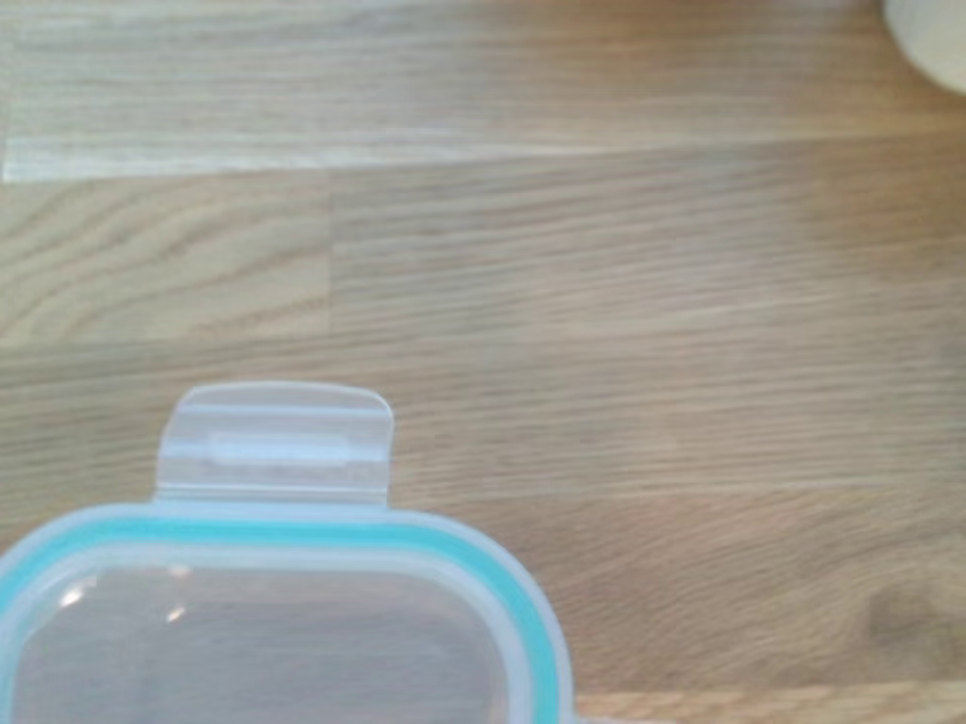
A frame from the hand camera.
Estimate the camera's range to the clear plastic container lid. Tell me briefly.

Estimated at 9.7 inches.

